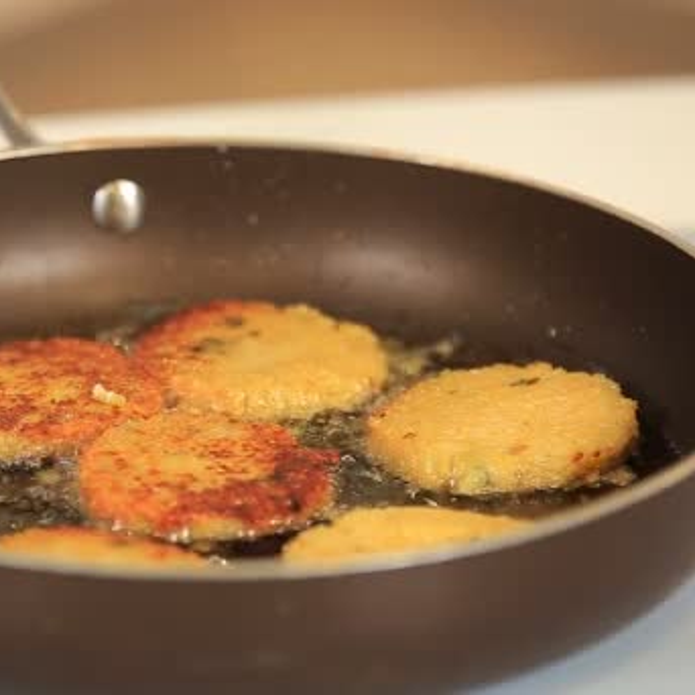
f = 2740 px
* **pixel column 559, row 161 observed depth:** 96 centimetres
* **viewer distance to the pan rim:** 57 centimetres
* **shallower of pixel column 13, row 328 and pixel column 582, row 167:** Pixel column 13, row 328
